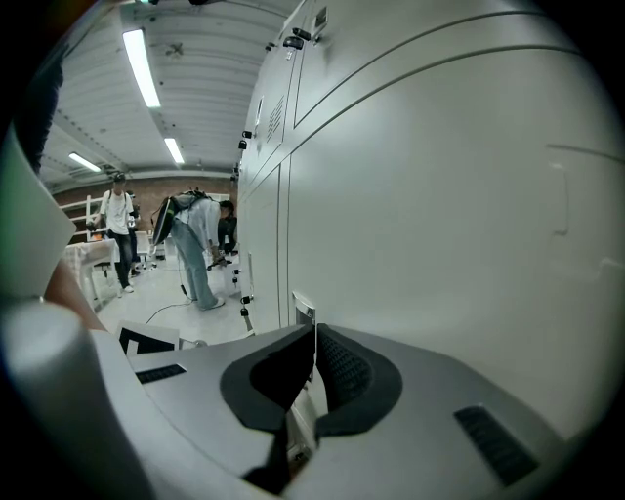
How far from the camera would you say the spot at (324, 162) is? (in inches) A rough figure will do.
4 in
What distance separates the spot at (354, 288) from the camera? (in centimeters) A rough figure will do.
9 cm
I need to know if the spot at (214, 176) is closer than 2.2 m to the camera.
No
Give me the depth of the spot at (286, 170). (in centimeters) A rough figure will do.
17 cm
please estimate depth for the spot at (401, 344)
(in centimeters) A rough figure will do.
6 cm
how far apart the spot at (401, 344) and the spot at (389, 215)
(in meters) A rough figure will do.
0.07 m
